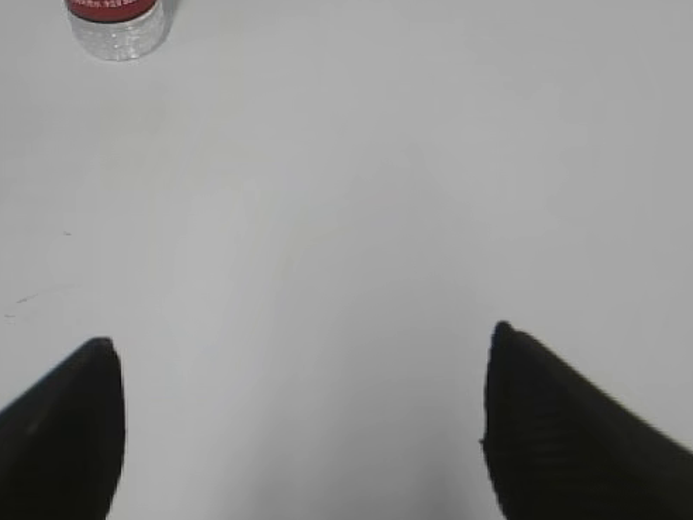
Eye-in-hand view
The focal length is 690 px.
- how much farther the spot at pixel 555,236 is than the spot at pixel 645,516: 33.6 centimeters
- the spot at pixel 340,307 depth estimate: 37.7 centimeters
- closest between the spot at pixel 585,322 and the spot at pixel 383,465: The spot at pixel 383,465
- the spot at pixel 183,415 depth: 33.9 centimeters
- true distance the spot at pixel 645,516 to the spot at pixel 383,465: 26.6 centimeters
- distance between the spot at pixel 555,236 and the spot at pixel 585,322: 5.6 centimeters
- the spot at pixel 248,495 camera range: 32.1 centimeters
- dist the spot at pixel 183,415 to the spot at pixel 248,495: 5.0 centimeters
